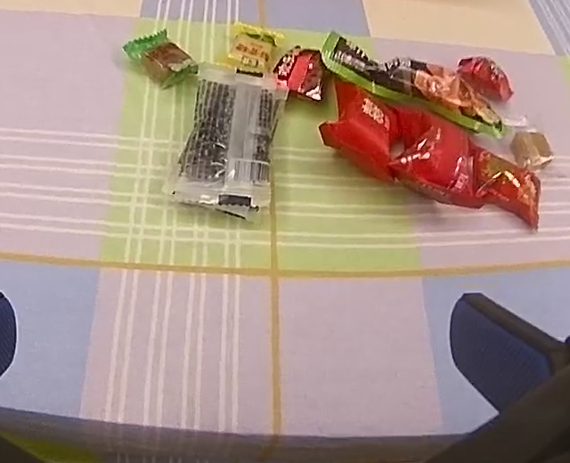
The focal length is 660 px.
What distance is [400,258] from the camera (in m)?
0.320

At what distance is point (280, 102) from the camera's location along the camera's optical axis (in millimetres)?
349

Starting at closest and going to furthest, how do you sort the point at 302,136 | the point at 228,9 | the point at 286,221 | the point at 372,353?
the point at 372,353, the point at 286,221, the point at 302,136, the point at 228,9

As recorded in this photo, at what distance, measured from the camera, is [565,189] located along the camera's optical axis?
0.370 m

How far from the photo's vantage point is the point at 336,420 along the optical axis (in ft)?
0.879

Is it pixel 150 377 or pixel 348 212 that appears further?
pixel 348 212

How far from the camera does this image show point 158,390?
0.854ft

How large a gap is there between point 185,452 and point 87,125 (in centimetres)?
17.3

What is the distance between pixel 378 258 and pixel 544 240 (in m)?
0.101

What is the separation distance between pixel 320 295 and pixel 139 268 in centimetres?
8.2

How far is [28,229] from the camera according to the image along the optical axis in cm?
28.9

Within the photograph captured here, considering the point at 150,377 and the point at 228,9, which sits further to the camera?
the point at 228,9

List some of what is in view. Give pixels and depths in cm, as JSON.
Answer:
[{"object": "small green-wrapped sweet", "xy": [163, 60], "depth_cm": 34.8}]

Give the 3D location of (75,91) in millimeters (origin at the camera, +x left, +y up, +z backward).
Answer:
(113, 75, -341)

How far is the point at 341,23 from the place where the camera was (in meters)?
0.420

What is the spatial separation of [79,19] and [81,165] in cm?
11.6

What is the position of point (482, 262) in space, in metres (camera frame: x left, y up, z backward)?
(-0.100, -0.017, -0.329)

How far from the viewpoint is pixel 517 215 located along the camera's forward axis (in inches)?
13.68
